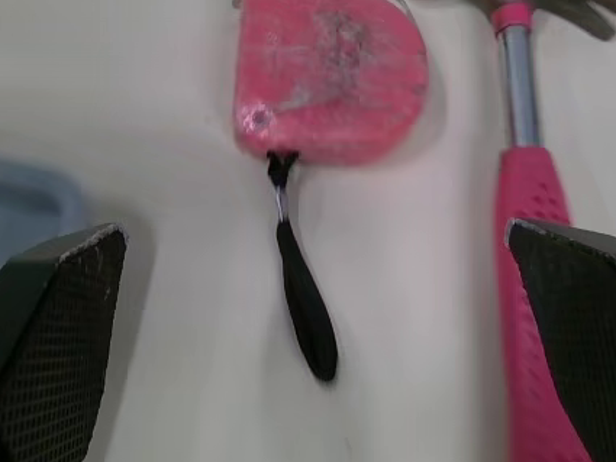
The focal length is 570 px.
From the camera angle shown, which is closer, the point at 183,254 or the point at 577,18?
the point at 183,254

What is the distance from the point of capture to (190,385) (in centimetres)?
14.4

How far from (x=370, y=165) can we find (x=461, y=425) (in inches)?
2.96

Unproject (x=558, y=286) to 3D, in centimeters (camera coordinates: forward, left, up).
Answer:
(8.9, -3.8, -0.8)

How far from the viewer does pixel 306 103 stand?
159 millimetres

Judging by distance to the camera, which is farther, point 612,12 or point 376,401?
point 612,12

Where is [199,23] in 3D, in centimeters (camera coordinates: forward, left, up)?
(18.5, 3.6, 6.9)

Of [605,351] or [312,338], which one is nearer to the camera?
[605,351]

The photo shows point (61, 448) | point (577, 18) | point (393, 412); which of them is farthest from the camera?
point (577, 18)

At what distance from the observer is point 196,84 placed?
176 millimetres

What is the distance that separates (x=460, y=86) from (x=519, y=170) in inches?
1.43

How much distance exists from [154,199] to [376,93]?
0.231 ft

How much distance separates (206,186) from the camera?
0.539 ft

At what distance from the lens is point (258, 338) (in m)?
0.151

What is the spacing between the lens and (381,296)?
0.158 m

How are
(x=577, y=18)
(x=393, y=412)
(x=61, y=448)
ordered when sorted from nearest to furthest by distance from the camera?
(x=61, y=448)
(x=393, y=412)
(x=577, y=18)

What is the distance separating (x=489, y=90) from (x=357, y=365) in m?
0.097

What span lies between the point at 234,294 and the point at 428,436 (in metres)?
0.061

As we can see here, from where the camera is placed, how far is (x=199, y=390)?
5.68 inches

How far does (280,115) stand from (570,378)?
10.0 centimetres

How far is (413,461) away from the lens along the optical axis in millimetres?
145

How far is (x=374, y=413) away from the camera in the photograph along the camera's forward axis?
0.148 m

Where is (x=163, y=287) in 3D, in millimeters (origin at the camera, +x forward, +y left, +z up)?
(152, 39, -15)
